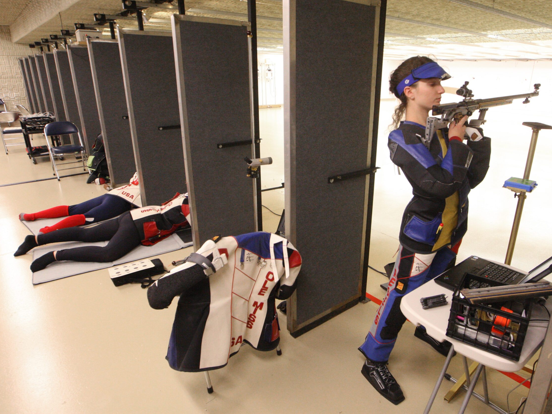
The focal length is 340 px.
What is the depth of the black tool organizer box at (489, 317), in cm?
96.0
